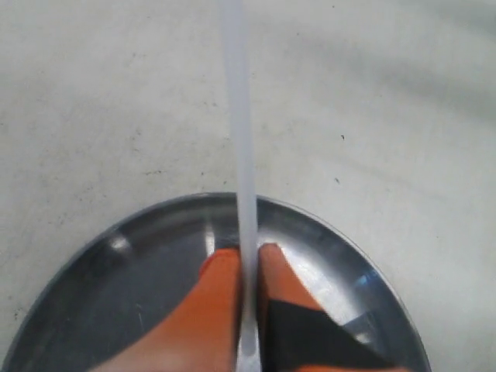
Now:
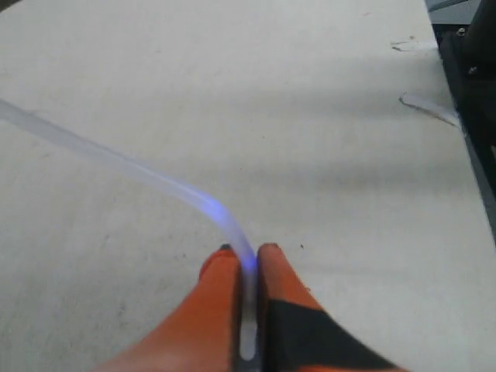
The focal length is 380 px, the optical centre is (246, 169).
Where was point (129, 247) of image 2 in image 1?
[152, 86]
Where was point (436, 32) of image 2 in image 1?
out of view
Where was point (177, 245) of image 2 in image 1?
[205, 101]
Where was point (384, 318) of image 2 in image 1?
[403, 240]
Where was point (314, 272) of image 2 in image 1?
[345, 174]
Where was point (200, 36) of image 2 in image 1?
out of view
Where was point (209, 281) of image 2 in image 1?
on the gripper
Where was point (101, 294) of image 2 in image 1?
[112, 125]
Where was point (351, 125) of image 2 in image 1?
[433, 33]
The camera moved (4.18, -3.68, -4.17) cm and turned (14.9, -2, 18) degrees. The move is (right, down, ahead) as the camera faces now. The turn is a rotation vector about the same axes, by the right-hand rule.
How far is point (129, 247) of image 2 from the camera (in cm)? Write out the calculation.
Match in image 1: (152, 86)
Lens distortion: small
Corrected for the turn = (152, 86) rotated by (-14.9, 2, -18) degrees = (162, 215)
Shift in x = 162 - 129 = 33 px
Pixels from centre = 162 - 246 = -84 px
Depth = (focal length * move right - pixels from centre * move ahead) / shift = (380 * 4.18 - (-84) * (-4.17)) / 33 = (1588.4 - 350.28) / 33 = 1238.12 / 33 = 37.5 cm
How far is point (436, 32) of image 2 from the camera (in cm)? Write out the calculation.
Match in image 1: out of view, so can't triangulate
Depth by eye: about 56.0 cm
